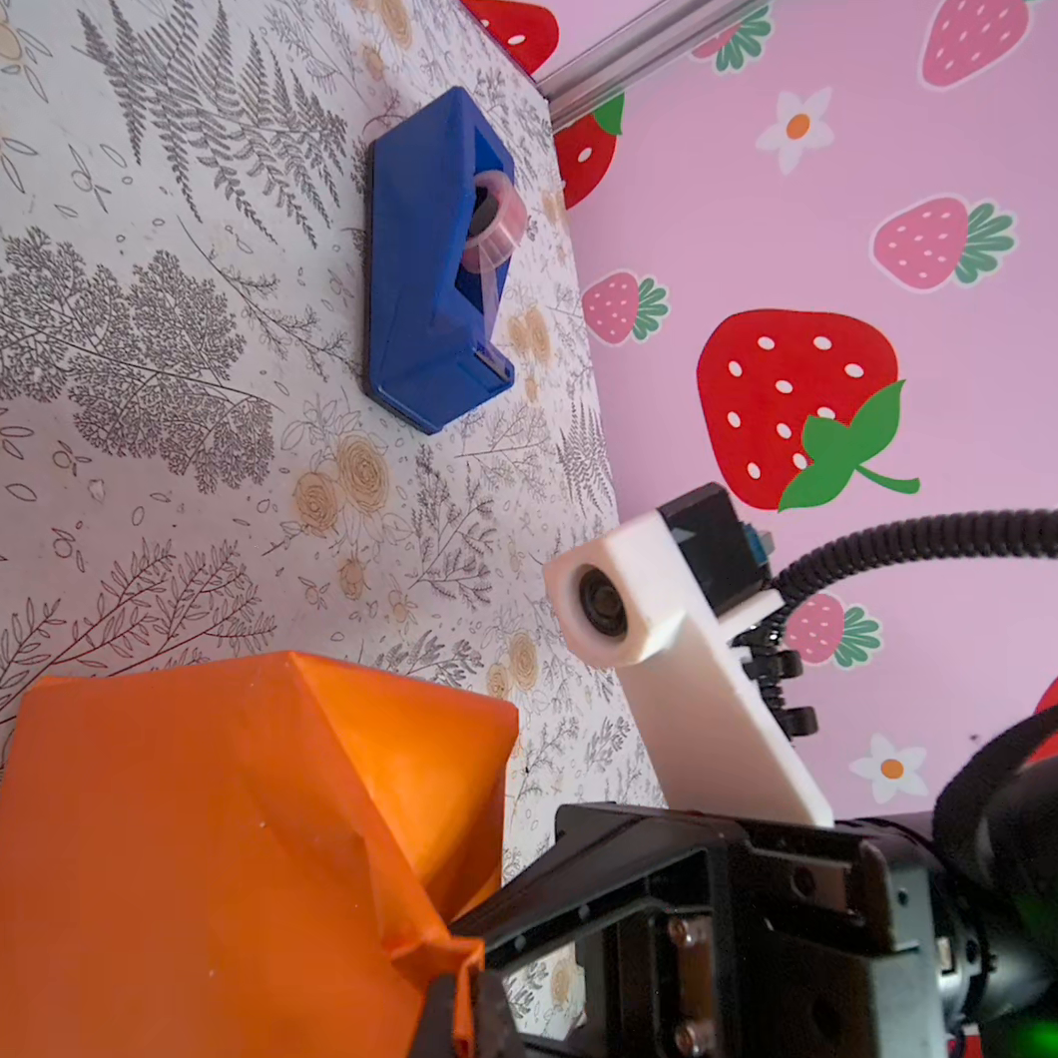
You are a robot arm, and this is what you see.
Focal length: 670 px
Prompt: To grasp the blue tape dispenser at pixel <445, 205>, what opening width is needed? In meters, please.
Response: Maybe 0.077 m.

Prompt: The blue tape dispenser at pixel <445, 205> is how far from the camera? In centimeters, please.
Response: I'd say 35.2 cm.

